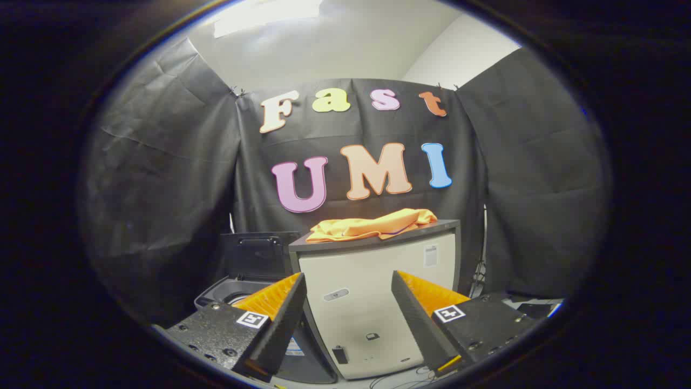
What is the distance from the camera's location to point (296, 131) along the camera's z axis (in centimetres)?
86.8

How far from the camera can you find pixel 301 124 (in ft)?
2.868

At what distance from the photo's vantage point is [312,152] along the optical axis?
2.848 ft

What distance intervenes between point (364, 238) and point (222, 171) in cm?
77.3

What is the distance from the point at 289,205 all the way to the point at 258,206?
17.3 cm

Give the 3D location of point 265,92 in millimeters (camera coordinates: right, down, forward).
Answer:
(-574, -851, 873)

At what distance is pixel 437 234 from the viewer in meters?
0.372

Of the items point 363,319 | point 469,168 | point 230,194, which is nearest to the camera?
point 363,319

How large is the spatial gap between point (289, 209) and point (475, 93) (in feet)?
5.287

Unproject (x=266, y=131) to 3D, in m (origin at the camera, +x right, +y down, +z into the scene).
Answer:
(-0.475, -0.454, 0.847)

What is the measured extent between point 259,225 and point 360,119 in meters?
0.865

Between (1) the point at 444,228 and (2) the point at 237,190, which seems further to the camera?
(2) the point at 237,190

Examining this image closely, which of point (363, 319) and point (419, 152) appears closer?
point (363, 319)

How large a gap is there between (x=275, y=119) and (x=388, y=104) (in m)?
0.701

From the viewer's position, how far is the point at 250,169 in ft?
2.693

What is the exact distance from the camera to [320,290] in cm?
33.0

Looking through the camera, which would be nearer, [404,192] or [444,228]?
[444,228]

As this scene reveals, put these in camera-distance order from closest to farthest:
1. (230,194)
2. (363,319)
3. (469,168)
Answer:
(363,319), (230,194), (469,168)

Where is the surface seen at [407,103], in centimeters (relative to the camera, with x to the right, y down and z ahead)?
(37.4, -74.0, 95.2)

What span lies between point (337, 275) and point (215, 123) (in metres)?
0.948

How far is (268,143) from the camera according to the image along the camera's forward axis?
851 millimetres

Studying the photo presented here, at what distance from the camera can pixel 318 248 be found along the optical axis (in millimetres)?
329

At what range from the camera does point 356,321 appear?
33.3 cm
